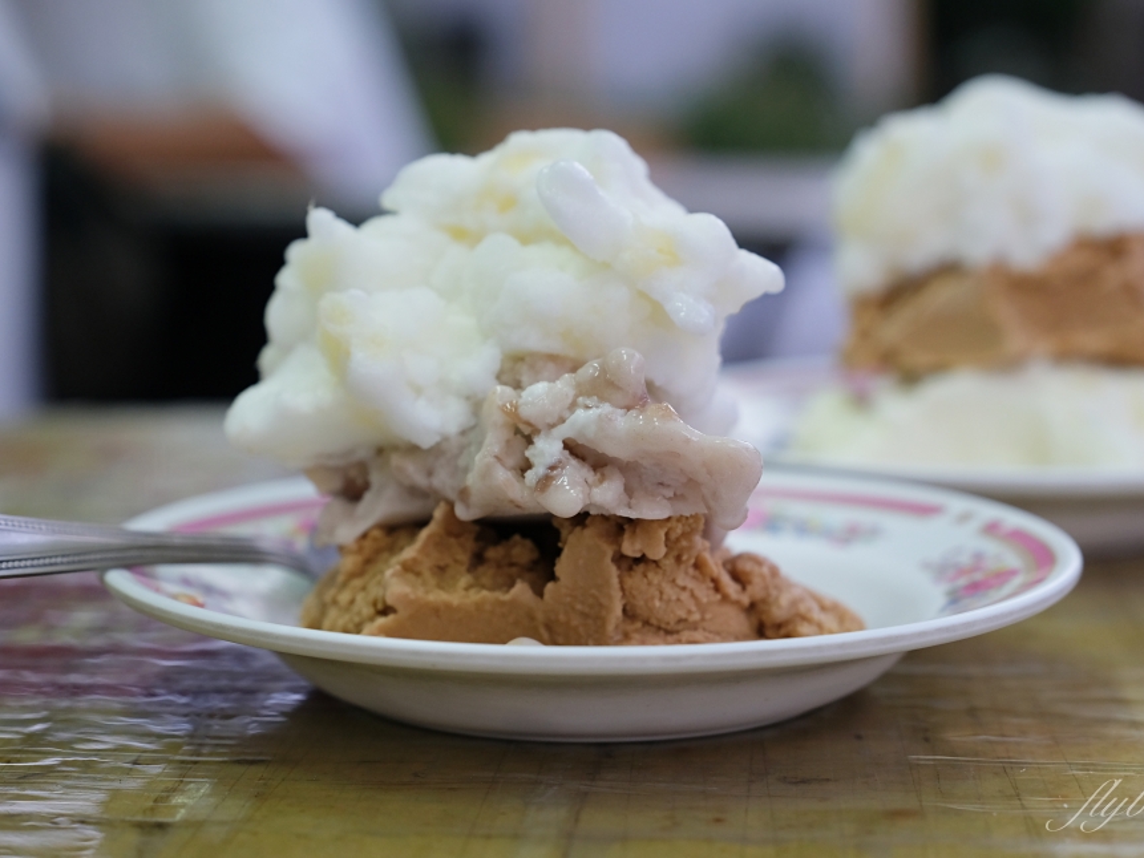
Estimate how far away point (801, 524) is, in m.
0.415
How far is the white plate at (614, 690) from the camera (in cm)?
42.8
